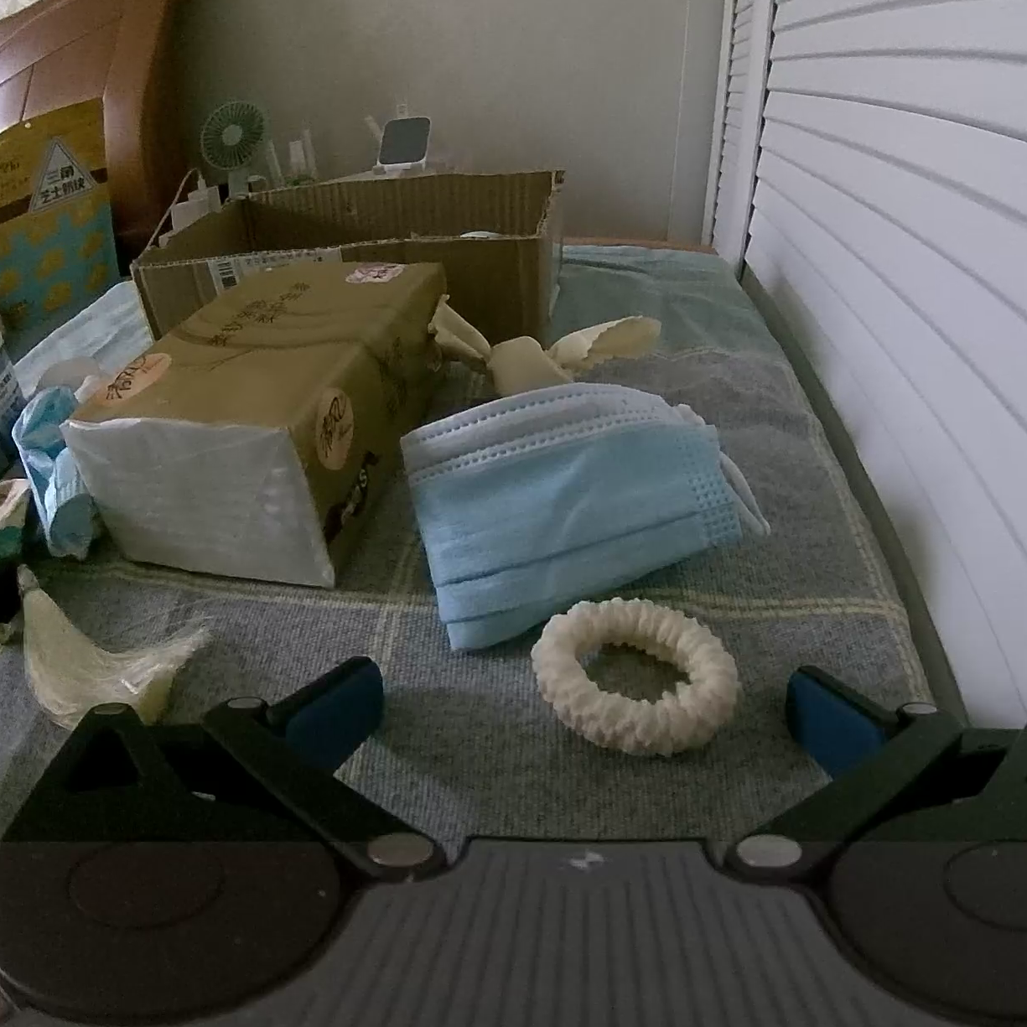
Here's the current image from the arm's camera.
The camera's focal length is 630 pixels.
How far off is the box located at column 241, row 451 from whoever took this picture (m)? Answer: roughly 0.142 meters
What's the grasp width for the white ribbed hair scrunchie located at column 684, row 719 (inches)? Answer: roughly 1.8 inches
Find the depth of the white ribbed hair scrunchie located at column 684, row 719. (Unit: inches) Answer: roughly 5.2 inches
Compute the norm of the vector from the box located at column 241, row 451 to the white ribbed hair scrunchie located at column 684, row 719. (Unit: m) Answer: roughly 0.127 meters
